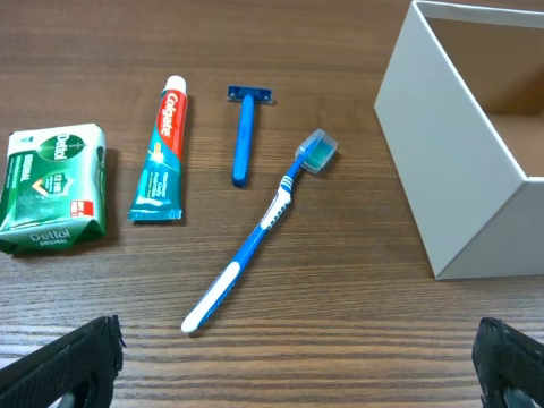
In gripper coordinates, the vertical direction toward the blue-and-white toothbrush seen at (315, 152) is down.
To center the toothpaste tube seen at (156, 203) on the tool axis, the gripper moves 3.8 inches left and 1.4 inches down.
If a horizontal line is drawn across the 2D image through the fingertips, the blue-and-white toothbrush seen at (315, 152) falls above it.
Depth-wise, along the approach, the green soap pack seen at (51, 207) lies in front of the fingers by 4.8 inches.
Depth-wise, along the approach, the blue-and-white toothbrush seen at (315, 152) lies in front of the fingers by 8.5 inches.
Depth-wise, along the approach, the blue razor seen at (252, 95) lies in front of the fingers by 10.4 inches.
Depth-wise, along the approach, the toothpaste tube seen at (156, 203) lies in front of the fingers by 6.0 inches.
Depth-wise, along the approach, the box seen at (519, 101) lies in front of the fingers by 12.1 inches.
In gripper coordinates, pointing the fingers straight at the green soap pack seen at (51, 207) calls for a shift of 5.8 inches left and 1.0 inches down.
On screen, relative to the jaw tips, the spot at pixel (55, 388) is lower.
